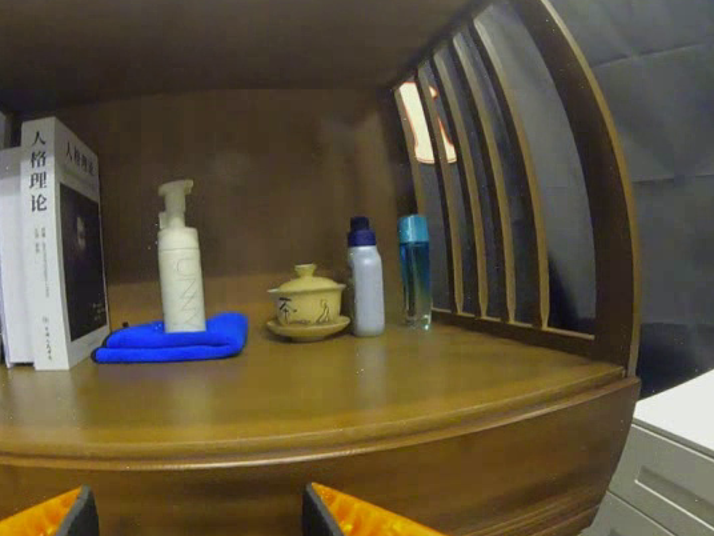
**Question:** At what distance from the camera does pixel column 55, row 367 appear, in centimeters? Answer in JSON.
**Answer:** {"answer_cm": 30.0}

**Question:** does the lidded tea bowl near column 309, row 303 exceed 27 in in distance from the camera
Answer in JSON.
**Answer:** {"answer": false}

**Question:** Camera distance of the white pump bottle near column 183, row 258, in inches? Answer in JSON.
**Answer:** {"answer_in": 15.9}

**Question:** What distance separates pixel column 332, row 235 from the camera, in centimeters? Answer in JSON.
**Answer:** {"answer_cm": 56.6}

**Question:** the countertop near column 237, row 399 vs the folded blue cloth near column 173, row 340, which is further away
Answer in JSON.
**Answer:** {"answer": "folded blue cloth"}

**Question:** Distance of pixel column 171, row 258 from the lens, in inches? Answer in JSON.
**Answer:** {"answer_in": 15.8}

